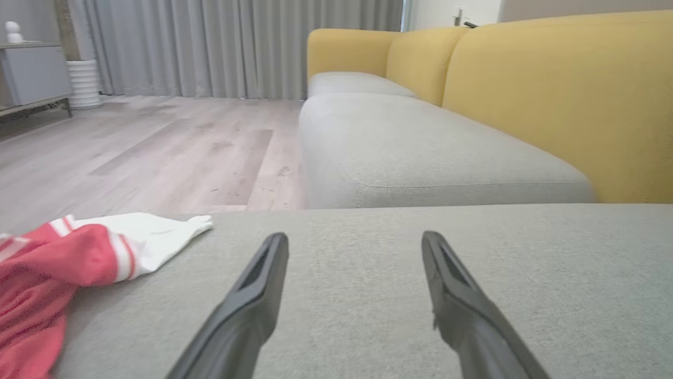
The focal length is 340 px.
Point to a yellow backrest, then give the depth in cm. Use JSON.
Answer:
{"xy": [608, 97], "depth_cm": 71.1}

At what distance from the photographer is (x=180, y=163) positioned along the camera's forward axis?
5.478ft

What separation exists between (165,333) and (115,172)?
1584 millimetres

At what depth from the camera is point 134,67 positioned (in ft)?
11.15

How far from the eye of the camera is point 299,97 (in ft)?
12.00

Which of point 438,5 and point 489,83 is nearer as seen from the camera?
point 489,83

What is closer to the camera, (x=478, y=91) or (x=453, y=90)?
(x=478, y=91)

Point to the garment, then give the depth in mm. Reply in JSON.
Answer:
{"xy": [3, 297], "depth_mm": 195}

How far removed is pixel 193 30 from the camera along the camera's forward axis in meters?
3.35

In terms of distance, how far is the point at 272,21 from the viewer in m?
3.40

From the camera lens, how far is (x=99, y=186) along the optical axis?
1379 mm

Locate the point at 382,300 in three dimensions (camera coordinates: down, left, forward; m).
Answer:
(0.083, -0.035, 0.243)

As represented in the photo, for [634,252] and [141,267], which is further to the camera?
[634,252]

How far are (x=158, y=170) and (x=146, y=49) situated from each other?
7.906 ft

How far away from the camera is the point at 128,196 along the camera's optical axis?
1.30m

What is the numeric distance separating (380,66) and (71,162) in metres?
2.13

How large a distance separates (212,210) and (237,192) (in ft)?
0.54

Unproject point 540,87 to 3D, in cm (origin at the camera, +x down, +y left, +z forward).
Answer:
(-29.1, -57.8, 93.8)

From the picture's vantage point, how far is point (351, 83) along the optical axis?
2.02 meters
